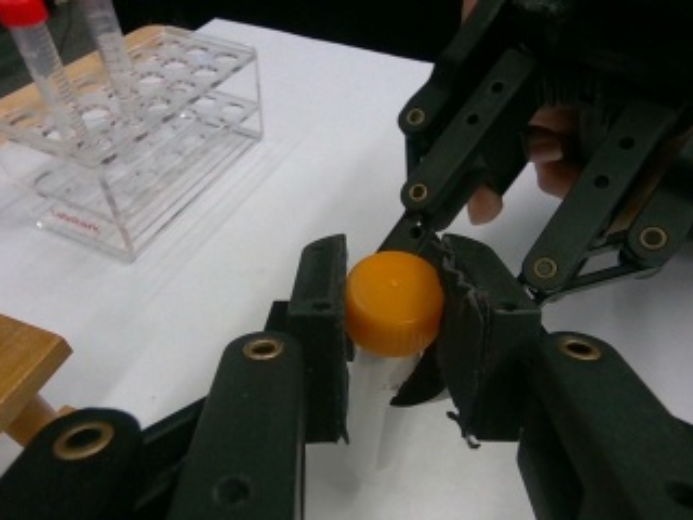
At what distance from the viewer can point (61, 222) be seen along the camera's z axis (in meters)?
0.298

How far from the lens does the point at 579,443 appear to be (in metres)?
0.056

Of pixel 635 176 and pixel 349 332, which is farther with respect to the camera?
pixel 635 176

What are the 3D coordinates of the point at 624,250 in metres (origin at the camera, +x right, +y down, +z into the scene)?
(0.062, -0.002, 0.105)

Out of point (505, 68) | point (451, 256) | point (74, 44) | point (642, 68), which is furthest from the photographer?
point (74, 44)

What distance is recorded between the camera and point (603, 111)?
0.129 metres

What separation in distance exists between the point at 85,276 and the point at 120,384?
8.1cm

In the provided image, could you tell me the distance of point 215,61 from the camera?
317 mm

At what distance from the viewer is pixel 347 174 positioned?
13.85 inches

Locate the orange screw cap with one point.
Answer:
[393, 302]

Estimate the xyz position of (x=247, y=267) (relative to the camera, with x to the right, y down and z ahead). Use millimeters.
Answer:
(-59, 5, 283)

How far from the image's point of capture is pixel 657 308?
27.2 cm

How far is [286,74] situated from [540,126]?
0.349 m

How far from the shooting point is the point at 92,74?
0.972 ft

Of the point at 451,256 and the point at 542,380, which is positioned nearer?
the point at 542,380

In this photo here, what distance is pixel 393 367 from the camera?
0.090 meters

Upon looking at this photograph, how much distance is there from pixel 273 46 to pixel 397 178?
25.7cm

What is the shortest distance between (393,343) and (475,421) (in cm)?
1.9
